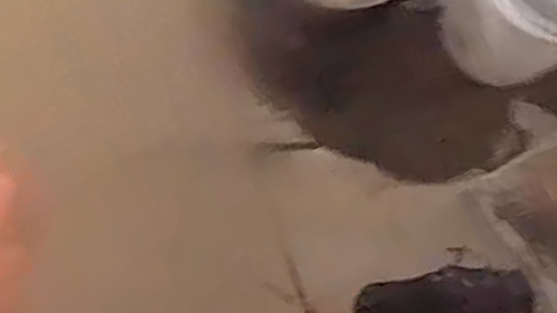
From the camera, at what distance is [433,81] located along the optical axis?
1808 mm

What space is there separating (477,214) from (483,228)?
0.028 metres

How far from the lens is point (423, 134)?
73.30 inches

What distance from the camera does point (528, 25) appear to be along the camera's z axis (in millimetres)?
1327

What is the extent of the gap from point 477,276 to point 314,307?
0.301 meters

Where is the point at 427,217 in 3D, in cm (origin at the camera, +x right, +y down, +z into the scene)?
(27.9, 11.1, 146.1)

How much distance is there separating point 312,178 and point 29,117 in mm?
692

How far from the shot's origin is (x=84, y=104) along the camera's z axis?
67.79 inches

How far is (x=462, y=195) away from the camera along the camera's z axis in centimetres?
142.1

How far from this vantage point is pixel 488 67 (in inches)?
60.46

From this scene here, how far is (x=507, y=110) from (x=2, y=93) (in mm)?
1162

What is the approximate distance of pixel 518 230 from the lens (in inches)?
54.15

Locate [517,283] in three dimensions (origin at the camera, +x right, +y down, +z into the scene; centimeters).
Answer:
(41.8, 21.9, 139.7)

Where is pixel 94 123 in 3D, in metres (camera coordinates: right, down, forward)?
(-0.444, -0.079, 1.736)

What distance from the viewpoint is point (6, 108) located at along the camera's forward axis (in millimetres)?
1663

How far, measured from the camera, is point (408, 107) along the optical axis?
185.8cm
